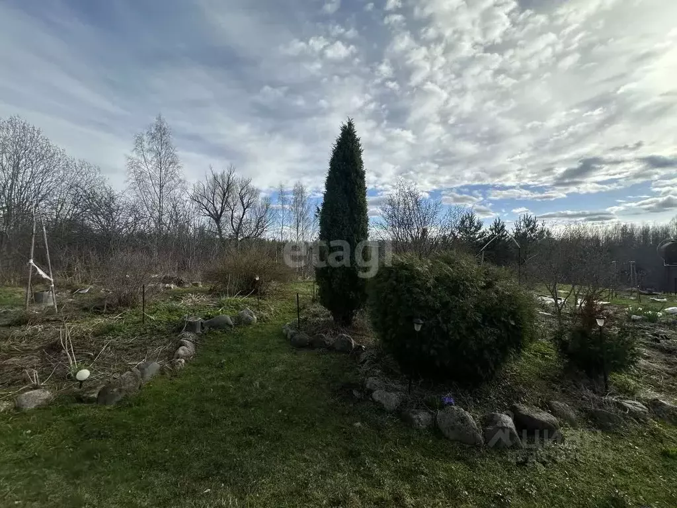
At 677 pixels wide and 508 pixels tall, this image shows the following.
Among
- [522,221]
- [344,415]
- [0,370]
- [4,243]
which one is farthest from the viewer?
[522,221]

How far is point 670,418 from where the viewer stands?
3.26 metres

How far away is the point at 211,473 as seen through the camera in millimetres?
2273

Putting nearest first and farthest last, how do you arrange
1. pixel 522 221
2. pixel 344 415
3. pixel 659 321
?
pixel 344 415 < pixel 659 321 < pixel 522 221

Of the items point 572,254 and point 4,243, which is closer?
point 572,254

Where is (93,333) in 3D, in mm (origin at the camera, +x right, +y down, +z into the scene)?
(-3944, 1283, 4891)

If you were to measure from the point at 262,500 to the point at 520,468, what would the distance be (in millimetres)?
2019

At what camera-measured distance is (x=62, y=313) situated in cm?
547

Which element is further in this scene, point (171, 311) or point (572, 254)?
point (572, 254)

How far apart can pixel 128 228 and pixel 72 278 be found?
17.9ft

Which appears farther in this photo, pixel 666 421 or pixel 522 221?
pixel 522 221

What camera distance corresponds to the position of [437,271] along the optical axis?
3646mm

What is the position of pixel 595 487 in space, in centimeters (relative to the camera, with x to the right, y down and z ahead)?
(191, 174, 226)

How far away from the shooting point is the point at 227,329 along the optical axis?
5.64 meters

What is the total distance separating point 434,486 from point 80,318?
250 inches

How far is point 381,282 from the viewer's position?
12.5 ft

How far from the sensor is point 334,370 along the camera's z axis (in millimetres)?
4082

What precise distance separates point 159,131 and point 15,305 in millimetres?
11877

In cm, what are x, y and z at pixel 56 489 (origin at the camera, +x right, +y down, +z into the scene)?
(-195, 163, 210)

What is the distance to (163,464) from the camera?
2361 mm

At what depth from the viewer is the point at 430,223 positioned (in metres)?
10.1

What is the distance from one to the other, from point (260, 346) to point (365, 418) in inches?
96.8

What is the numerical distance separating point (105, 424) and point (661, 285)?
2648cm
